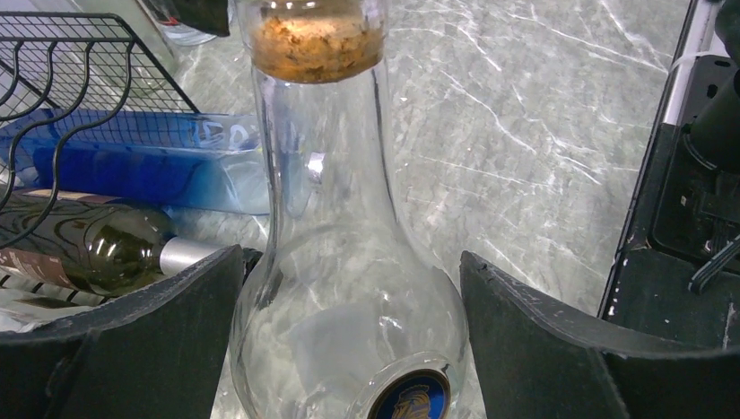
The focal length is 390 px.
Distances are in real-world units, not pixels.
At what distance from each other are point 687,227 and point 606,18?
24.3cm

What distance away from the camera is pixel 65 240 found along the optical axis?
26.7cm

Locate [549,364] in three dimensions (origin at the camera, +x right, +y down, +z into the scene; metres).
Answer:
(0.036, 0.031, 0.077)

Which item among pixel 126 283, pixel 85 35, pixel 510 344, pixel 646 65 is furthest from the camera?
pixel 646 65

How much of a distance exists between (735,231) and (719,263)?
29 millimetres

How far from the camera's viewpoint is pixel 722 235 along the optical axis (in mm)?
259

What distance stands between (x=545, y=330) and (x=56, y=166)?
11.62 inches

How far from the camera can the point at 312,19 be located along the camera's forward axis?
64mm

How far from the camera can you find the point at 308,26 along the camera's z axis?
0.213 feet

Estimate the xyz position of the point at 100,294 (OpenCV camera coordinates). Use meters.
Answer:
(-0.196, 0.062, 0.277)

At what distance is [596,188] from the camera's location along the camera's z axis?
0.988ft

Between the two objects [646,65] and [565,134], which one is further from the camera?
[646,65]

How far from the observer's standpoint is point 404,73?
0.401 m

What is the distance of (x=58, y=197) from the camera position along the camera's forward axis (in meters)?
0.289

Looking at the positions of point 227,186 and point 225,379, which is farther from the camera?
point 227,186

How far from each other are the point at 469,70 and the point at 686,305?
0.267m

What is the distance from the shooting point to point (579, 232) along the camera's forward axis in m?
0.286

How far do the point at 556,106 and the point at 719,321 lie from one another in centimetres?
20.2

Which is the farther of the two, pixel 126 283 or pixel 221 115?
pixel 221 115

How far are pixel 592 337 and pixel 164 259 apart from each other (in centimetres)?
26.1

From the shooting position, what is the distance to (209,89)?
442 millimetres

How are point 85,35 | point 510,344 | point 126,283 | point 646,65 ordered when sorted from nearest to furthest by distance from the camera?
point 510,344 → point 126,283 → point 85,35 → point 646,65

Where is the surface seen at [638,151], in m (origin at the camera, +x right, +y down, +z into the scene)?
(0.217, -0.047, 0.311)
